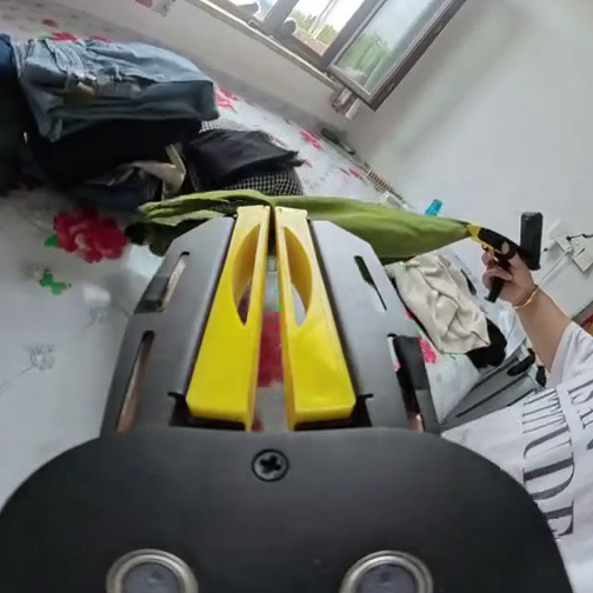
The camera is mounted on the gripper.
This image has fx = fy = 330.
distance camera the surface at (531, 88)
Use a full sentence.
In camera coordinates, the surface at (531, 88) has a depth of 163.2 centimetres.
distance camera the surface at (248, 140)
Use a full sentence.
In camera coordinates, the surface at (248, 140) has a depth of 83.9 centimetres.
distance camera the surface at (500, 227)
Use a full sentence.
In camera coordinates, the surface at (500, 227) has a depth of 202.3 centimetres.
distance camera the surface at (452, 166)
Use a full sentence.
In camera coordinates, the surface at (452, 166) has a depth of 215.9 centimetres.
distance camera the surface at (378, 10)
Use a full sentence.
In camera coordinates, the surface at (378, 10) has a depth of 193.3 centimetres.
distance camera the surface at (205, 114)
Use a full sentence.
In camera coordinates, the surface at (205, 114) has a depth of 61.1 centimetres.
